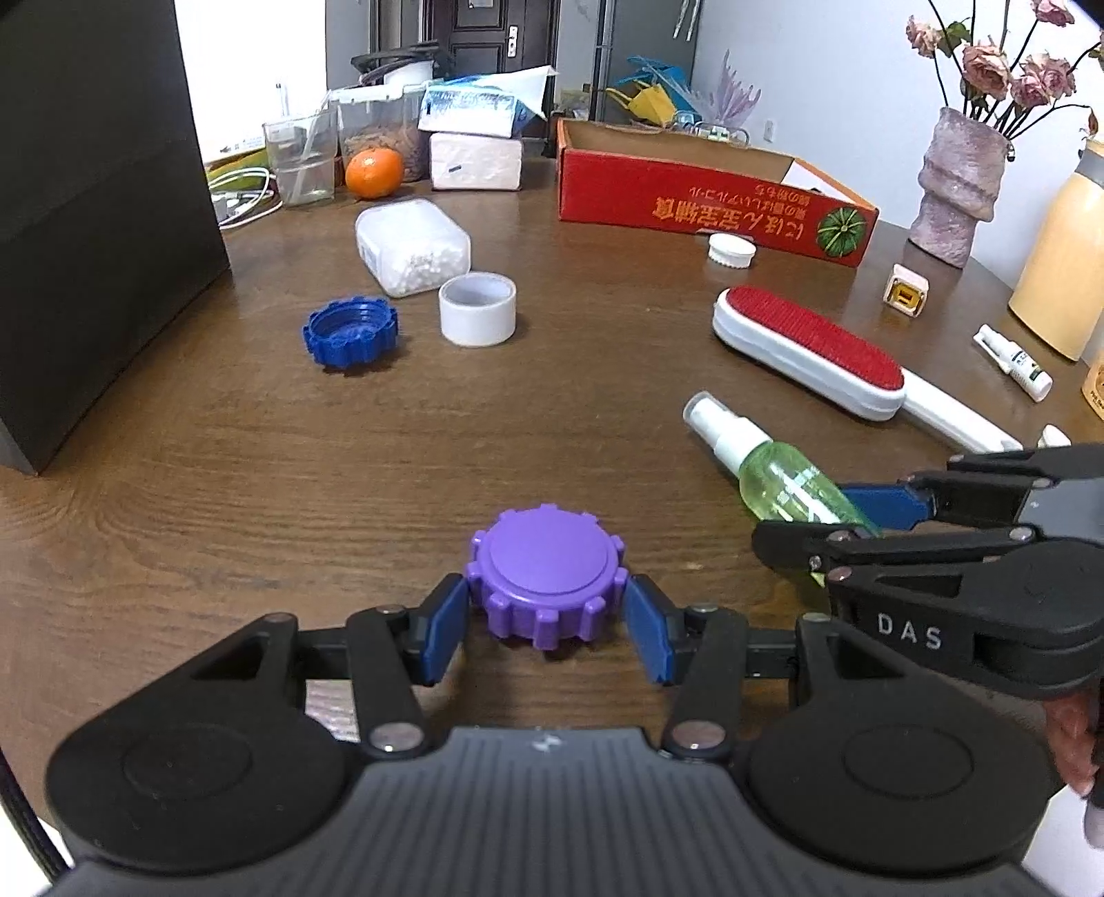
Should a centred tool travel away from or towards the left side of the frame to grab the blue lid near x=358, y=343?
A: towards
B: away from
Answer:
A
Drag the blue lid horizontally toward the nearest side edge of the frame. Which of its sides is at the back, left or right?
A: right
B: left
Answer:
A
